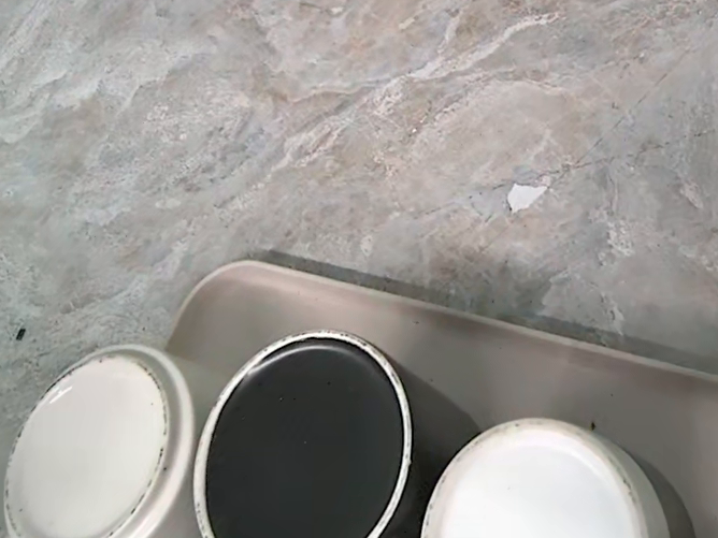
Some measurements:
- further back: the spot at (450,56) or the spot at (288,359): The spot at (450,56).
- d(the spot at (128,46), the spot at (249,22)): 9.6 centimetres.
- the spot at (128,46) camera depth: 54.3 centimetres.
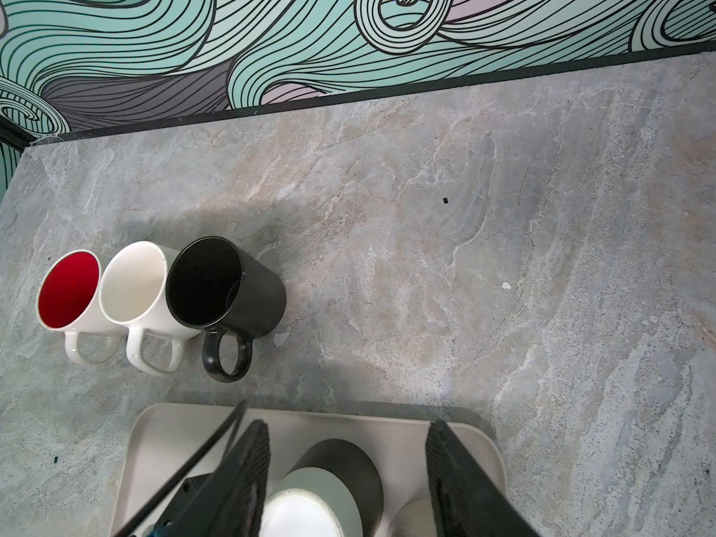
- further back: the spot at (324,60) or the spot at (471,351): The spot at (324,60).
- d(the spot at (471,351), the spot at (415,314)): 6.2 centimetres.
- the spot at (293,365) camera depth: 32.9 centimetres.
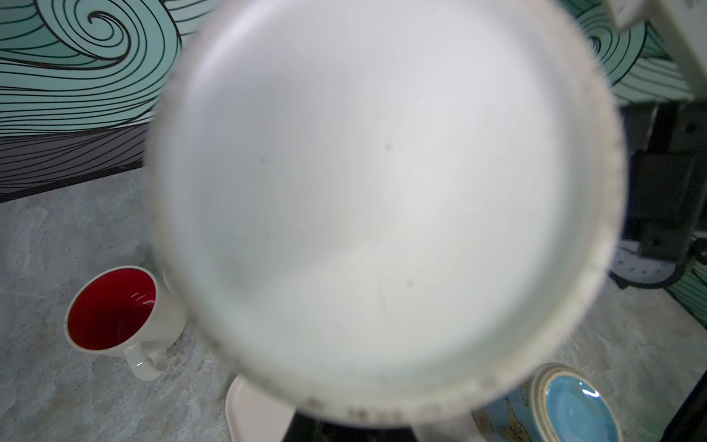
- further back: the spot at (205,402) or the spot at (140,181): The spot at (140,181).
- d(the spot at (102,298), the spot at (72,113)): 29.6 centimetres.
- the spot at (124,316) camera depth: 31.1 centimetres.
